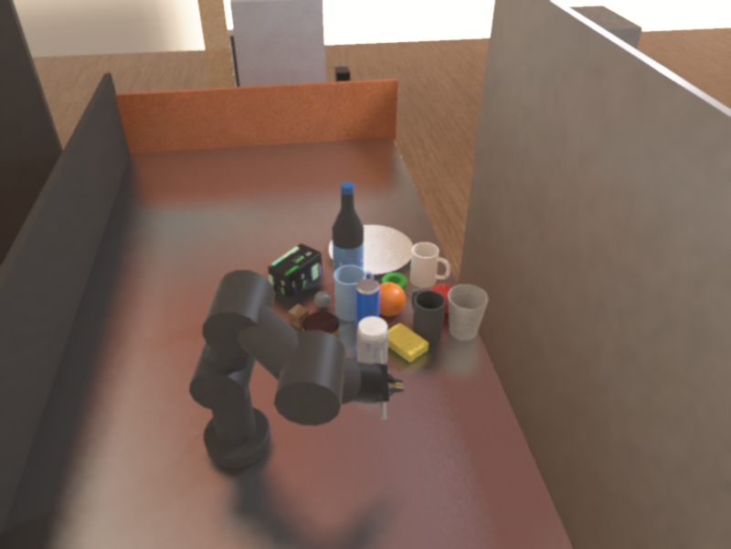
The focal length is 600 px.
**Question:** ok so the spot at pixel (409,466) and the cube at (298,315), which one is further away from the camera in this shot
**Answer:** From the camera's viewpoint, the farther of the spot at pixel (409,466) and the cube at (298,315) is the cube at (298,315).

**Question:** In this picture, how far from the camera is the mug at (347,291)?
**Answer:** The scene depth at the mug at (347,291) is 1383 millimetres.

**Question:** What depth would a depth sensor at the camera report for the jar at (372,339)?
**Answer:** In camera coordinates, the jar at (372,339) has a depth of 1252 millimetres.

**Question:** In this picture, how far from the camera is the box at (295,270)?
**Answer:** The distance between the camera and the box at (295,270) comes out to 1483 millimetres.

